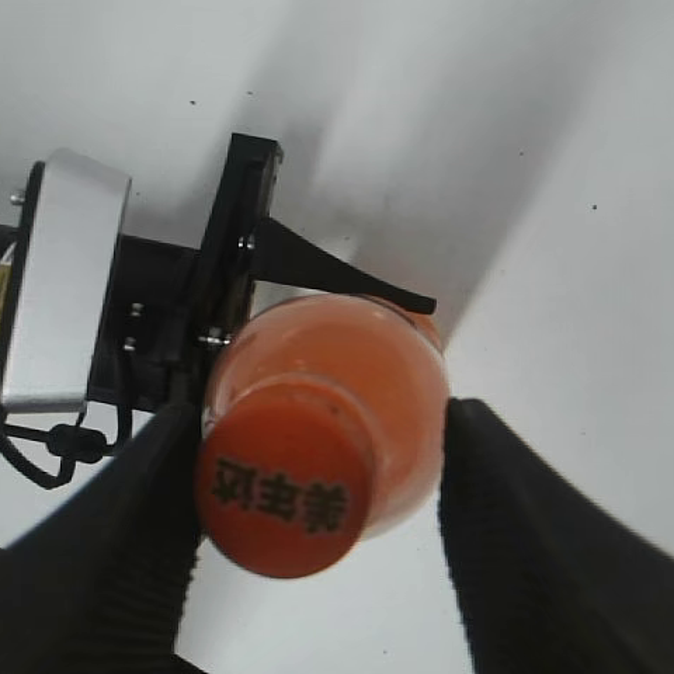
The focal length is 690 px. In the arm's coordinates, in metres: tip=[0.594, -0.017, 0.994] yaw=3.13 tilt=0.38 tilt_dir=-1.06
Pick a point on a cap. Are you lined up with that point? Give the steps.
Cap: pixel (288, 483)
Where the gripper would land: (324, 455)
Error right in the image ≈ -0.003 m
Error up in the image ≈ 0.001 m
Image right, in the arm's axes = (cos(yaw), sin(yaw)) = (cos(3.13), sin(3.13)) = (-1.000, 0.012)
Image up, in the arm's axes = (-sin(yaw), cos(yaw)) = (-0.012, -1.000)
Move = error right × image right + error up × image up = -0.003 × (-1.000, 0.012) + 0.001 × (-0.012, -1.000) = (0.003, -0.001) m
Target = tip + move = (0.594, -0.017) + (0.003, -0.001) = (0.597, -0.018) m
Length of the move = √(0.003² + (-0.001)²) = 0.003 m
Lined up (within 0.02 m)? 0.003 < 0.02, so yes
